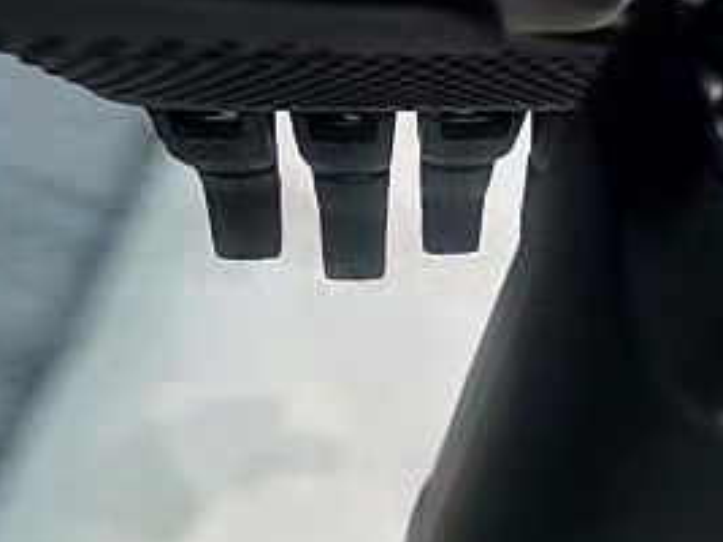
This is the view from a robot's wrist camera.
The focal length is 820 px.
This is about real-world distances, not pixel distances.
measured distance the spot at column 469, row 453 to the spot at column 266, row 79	45 millimetres
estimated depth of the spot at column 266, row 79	85 millimetres
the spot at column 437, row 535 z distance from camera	94 millimetres
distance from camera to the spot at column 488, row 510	86 millimetres
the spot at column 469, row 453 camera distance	88 millimetres
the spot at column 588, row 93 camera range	73 millimetres
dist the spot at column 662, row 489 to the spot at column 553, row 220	25 millimetres
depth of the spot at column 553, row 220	76 millimetres
